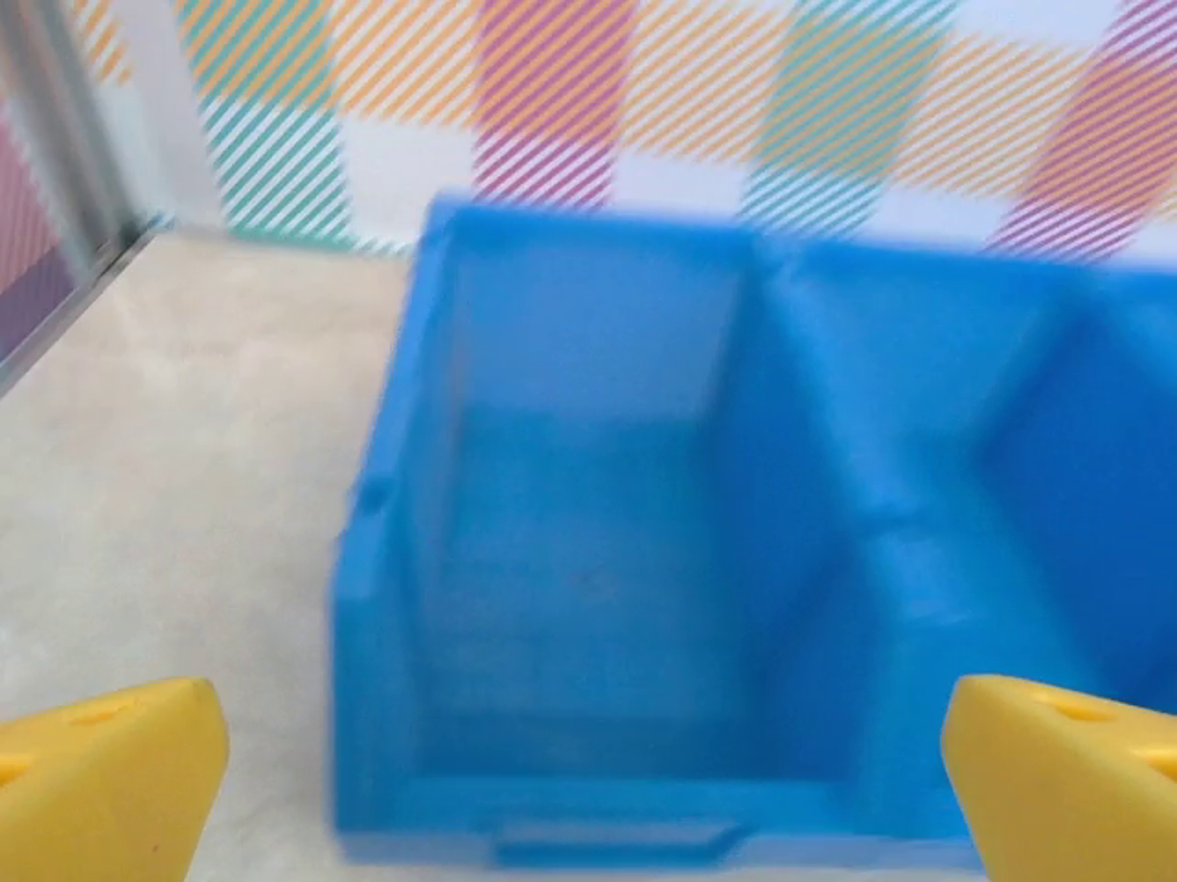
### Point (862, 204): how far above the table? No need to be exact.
6cm

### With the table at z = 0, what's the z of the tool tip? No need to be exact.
17cm

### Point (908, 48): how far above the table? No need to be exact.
15cm

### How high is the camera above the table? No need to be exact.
26cm

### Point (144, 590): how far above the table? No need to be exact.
0cm

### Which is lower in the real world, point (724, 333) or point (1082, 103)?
Point (724, 333)

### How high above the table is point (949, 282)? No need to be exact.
10cm

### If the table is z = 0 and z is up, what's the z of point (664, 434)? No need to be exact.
0cm

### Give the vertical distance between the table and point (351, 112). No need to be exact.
8cm

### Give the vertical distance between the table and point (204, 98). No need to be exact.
7cm

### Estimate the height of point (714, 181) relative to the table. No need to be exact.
6cm

